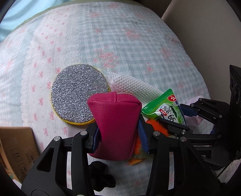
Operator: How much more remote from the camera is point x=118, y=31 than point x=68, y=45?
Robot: Roughly 3.8 centimetres
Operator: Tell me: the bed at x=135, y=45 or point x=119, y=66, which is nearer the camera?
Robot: Point x=119, y=66
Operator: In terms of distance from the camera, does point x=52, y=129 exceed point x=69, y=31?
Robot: No
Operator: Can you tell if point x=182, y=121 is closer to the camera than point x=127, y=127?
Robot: No
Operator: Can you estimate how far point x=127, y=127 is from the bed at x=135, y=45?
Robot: Roughly 19.1 centimetres
